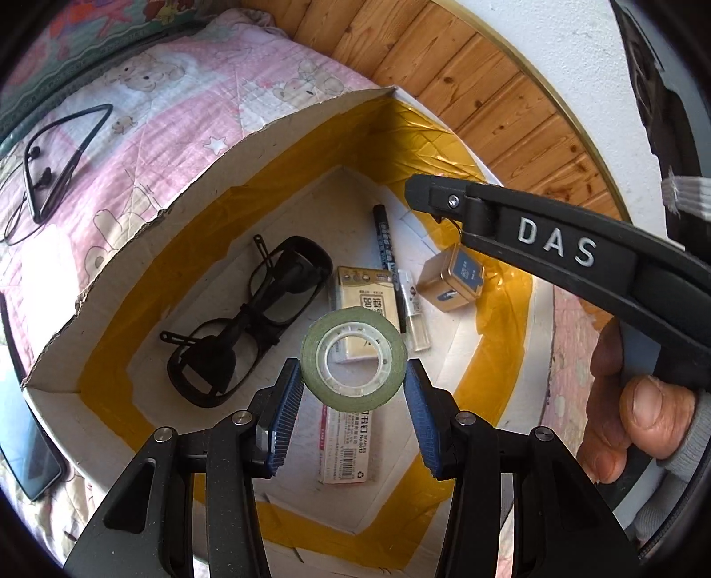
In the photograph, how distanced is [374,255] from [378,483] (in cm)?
21.3

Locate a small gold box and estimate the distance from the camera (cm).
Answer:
[451,285], 24.6 cm

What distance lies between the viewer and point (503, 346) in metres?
0.212

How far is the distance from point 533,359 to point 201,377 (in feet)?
0.760

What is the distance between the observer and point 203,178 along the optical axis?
0.090 m

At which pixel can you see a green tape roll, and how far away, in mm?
[353,358], 200 mm

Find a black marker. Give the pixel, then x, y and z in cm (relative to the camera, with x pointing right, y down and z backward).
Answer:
(389, 262), at (3.6, -3.0, -25.8)

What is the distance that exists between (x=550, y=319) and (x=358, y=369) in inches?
6.51

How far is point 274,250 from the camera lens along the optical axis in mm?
208

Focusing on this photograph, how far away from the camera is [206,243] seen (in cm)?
13.8

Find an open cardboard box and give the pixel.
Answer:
(147,222)

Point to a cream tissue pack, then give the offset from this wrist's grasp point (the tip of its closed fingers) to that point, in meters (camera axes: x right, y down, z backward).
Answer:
(360, 289), offset (0.007, -0.039, -0.085)

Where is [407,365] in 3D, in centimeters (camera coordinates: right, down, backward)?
(2.4, 3.1, -11.5)

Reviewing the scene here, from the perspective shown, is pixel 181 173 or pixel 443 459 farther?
pixel 181 173

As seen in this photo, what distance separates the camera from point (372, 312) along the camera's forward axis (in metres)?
0.125

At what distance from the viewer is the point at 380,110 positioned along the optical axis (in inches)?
8.00

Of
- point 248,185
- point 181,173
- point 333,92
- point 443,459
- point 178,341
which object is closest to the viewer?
point 443,459

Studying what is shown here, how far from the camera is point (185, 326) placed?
0.167 m

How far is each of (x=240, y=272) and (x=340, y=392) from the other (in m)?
0.133

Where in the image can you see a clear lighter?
[416,311]

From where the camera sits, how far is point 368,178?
0.908 ft

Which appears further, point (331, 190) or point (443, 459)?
point (331, 190)

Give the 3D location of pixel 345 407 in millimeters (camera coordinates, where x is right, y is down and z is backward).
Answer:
(-2, 49, -111)
